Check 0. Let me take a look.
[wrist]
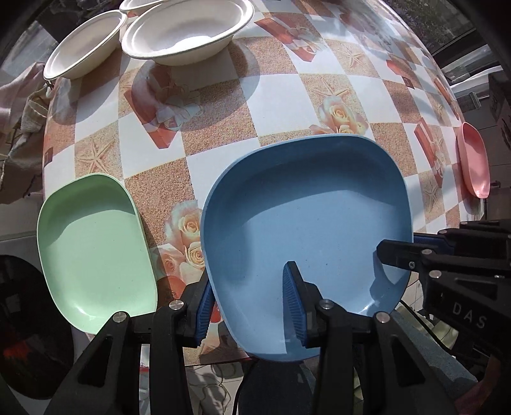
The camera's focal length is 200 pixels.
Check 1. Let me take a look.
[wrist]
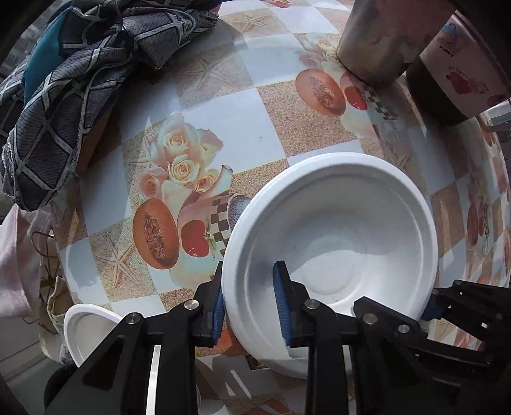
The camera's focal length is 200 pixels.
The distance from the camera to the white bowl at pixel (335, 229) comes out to 5.0 in.
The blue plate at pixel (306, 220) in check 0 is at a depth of 5.0 in.
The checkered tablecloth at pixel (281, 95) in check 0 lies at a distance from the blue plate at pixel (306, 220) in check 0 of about 6.6 in.
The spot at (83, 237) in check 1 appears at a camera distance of 5.3 in.
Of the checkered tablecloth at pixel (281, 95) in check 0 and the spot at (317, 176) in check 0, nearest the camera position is the spot at (317, 176) in check 0.
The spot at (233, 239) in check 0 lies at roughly 4.5 in from the camera.
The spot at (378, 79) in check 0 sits 8.2 in from the camera.
